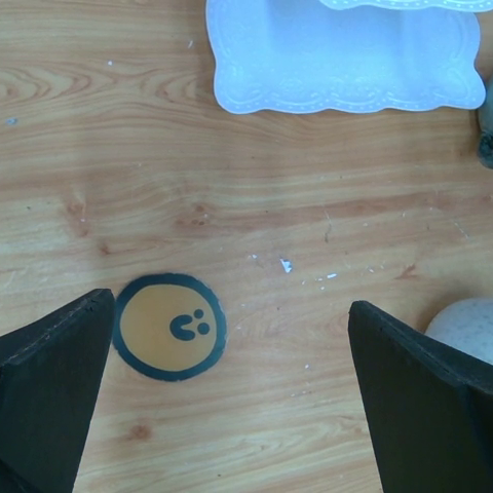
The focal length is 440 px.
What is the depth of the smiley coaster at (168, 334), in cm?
33.7
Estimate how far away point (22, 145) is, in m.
0.316
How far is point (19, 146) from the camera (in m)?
0.315
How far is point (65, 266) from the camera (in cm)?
32.3
